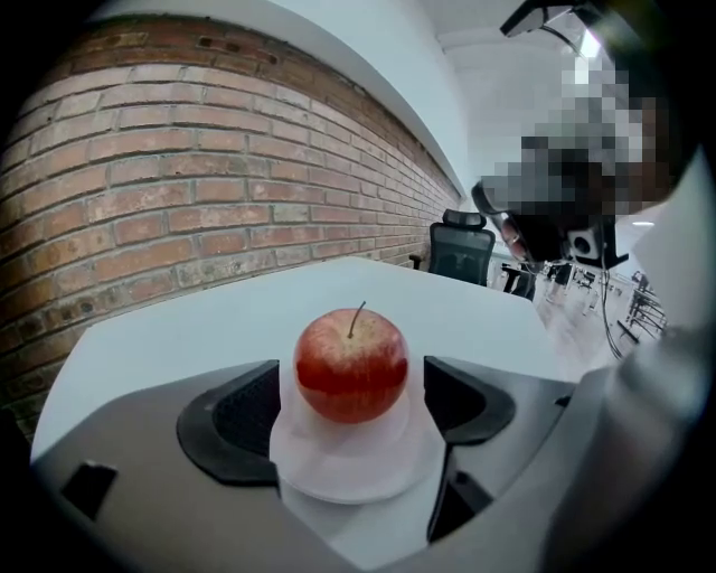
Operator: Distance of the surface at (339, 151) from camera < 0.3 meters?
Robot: No.
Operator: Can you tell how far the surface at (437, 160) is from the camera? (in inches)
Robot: 43.0
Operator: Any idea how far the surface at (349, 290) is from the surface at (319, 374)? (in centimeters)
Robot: 26.9
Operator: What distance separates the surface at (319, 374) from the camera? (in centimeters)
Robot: 7.5
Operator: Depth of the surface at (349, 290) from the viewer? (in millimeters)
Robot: 342
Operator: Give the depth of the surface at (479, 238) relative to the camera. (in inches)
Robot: 42.5
